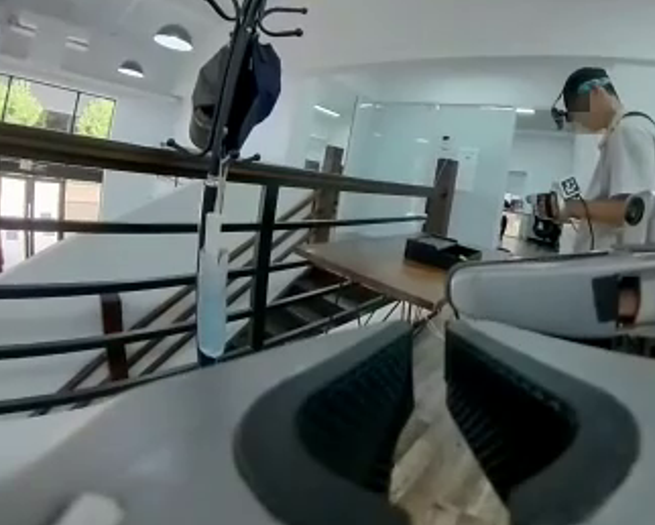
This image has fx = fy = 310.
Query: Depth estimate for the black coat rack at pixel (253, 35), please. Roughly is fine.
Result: About 61 cm
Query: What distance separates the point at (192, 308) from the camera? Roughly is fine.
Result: About 273 cm
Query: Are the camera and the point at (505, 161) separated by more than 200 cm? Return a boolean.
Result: True
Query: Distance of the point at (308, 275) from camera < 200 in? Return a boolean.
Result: True
